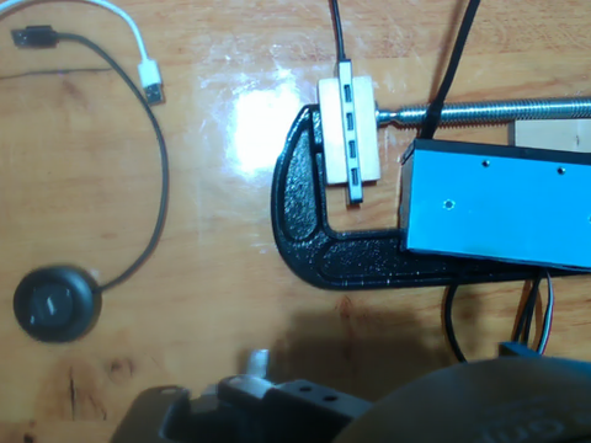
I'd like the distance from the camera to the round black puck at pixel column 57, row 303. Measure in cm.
40.5
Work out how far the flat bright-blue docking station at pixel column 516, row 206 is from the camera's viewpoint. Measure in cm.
37.8
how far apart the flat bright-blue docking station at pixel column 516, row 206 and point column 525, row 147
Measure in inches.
1.6
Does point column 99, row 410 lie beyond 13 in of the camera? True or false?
True
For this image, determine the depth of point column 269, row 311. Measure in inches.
16.8
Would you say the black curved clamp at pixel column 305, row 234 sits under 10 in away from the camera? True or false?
False
